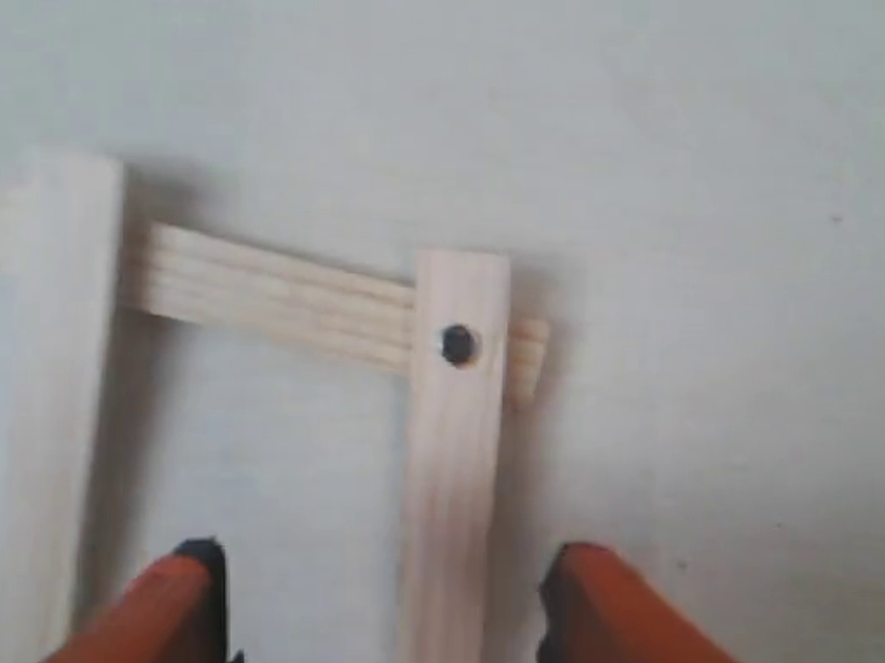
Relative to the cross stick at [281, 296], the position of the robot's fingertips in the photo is lower.
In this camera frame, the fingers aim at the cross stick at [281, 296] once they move up.
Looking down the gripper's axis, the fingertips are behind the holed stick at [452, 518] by 46 mm.
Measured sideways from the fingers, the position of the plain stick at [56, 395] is 65 mm left.
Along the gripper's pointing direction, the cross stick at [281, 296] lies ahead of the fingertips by 65 mm.
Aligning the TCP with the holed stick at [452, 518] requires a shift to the right.
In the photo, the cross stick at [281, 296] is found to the left of the gripper.
